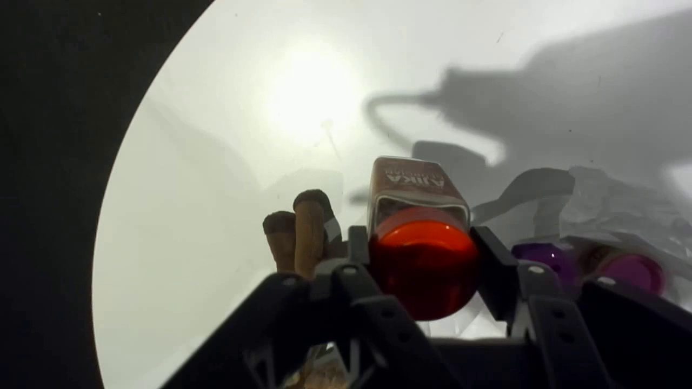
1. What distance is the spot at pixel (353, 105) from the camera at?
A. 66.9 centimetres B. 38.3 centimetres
B
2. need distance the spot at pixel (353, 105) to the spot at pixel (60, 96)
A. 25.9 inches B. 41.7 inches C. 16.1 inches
B
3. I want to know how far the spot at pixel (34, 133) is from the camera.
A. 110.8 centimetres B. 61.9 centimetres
A
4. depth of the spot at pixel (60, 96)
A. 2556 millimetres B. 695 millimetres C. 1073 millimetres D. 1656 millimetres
C
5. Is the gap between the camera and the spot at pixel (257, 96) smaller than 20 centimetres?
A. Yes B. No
B
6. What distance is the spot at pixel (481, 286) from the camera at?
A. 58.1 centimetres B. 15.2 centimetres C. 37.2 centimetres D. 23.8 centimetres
B
